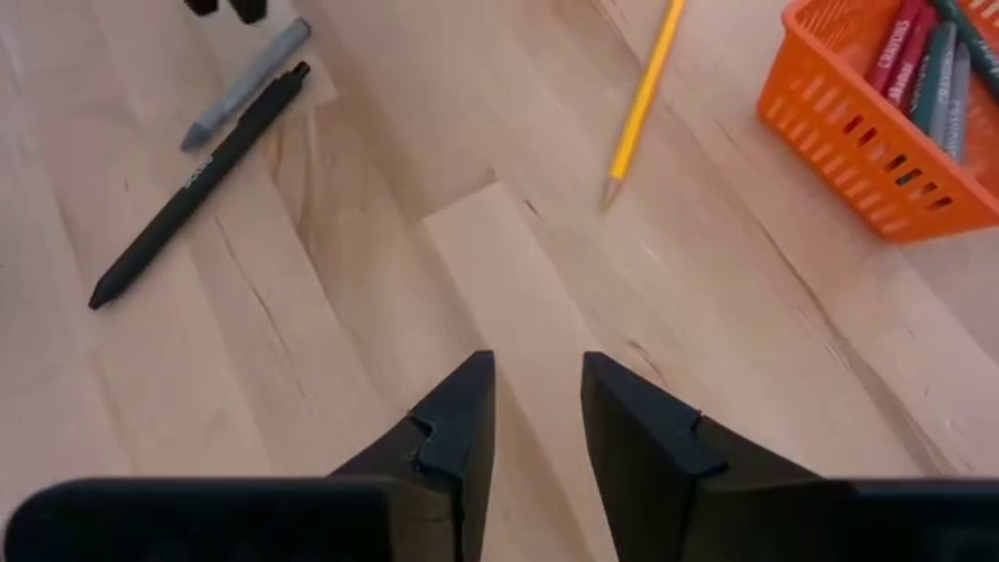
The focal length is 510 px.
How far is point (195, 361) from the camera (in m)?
0.21
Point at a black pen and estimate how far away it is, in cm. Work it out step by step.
Location: (283, 91)
Opposite edges: (93, 308), (305, 64)
Span in the image = √((305 − 93)² + (308 − 64)²) = 323 px
True span ≈ 14.4 cm
Depth = focal length × true span ÷ span in the image = 510 × 14.4 ÷ 323 = 22.7 cm
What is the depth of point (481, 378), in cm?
9.0
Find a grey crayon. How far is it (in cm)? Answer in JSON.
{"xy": [269, 61], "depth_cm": 25.3}
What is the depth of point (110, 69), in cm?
25.4
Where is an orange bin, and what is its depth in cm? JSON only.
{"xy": [924, 197], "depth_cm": 18.8}
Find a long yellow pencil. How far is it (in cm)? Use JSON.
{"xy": [657, 63], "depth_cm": 24.6}
